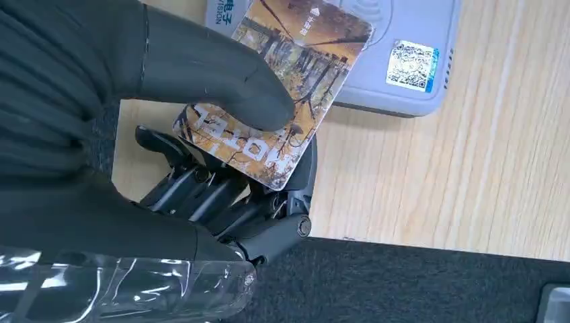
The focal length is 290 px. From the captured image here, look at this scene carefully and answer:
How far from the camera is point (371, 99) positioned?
16.5cm

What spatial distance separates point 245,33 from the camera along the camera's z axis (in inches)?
4.87

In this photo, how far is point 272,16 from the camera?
0.407 ft

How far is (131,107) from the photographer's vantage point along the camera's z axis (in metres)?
0.170

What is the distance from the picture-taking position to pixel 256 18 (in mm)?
124

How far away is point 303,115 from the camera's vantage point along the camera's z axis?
0.121 m

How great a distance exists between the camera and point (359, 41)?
12.4 centimetres

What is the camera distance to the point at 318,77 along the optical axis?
0.122 m
